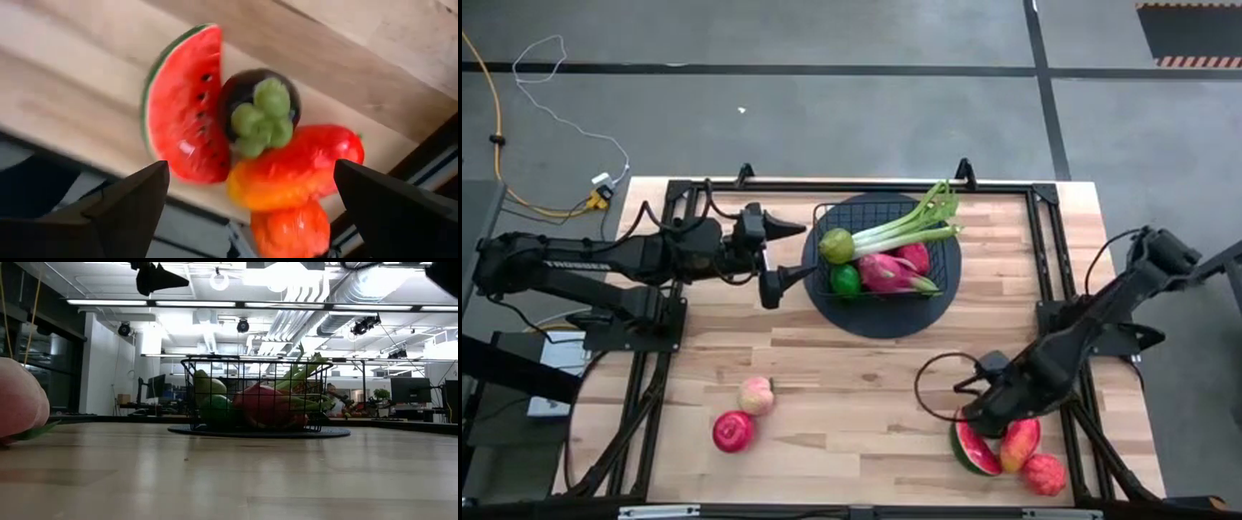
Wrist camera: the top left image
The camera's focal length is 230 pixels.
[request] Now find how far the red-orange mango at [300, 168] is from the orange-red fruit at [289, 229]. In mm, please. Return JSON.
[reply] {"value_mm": 73}
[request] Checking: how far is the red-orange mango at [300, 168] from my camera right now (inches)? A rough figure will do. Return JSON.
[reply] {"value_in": 7}
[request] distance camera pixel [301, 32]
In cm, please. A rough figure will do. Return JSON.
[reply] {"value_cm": 17}
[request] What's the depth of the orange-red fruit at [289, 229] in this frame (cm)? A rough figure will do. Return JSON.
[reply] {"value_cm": 21}
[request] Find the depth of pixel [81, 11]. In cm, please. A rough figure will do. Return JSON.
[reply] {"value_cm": 18}
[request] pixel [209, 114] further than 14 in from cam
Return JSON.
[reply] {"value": false}
